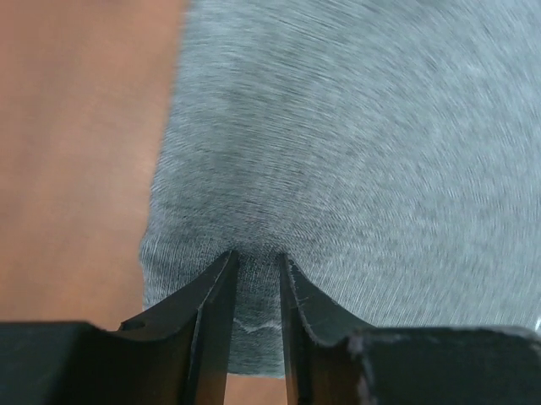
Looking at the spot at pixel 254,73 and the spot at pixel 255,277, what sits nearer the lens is the spot at pixel 254,73.
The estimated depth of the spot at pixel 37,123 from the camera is 0.127 m.
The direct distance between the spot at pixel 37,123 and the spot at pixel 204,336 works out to 0.109 m.
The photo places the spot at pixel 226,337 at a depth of 0.117 m.
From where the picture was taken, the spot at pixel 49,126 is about 0.128 m away.
